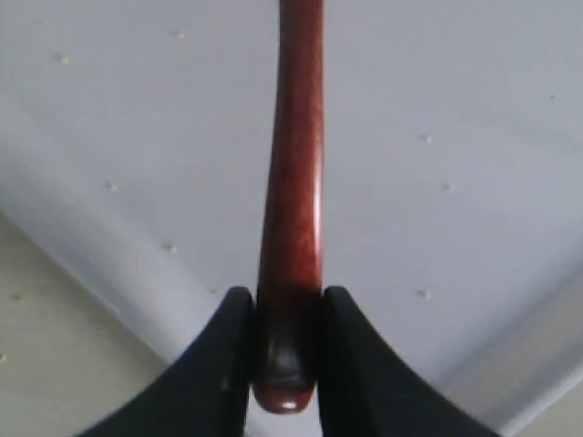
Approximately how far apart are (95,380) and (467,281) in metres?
0.112

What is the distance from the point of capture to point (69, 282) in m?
0.143

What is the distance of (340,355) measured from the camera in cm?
8.9

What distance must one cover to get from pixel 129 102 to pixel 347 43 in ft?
0.193

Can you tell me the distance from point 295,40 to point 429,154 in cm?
5.2

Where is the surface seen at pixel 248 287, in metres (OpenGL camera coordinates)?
(-0.012, -0.020, -0.146)

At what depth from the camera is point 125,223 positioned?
5.39 inches

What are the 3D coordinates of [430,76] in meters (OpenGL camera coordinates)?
(0.038, 0.038, -0.136)

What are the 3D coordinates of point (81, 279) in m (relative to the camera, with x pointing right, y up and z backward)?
(-0.058, -0.017, -0.142)

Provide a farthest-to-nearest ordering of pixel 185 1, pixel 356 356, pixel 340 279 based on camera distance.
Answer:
pixel 340 279
pixel 185 1
pixel 356 356

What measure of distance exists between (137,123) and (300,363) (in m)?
0.074

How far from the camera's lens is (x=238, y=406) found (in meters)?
0.084

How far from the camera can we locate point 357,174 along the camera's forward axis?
141 millimetres

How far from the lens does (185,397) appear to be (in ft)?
0.246

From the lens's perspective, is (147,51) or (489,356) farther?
(489,356)

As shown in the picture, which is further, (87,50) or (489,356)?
(489,356)

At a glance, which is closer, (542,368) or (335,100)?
(335,100)

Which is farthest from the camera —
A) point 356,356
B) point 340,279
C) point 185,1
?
point 340,279

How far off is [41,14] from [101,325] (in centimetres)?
8.4

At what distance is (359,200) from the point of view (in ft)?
0.468

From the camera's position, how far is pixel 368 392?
77 mm

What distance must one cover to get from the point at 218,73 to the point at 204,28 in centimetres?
1.2

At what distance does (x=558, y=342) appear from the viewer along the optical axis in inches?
6.11
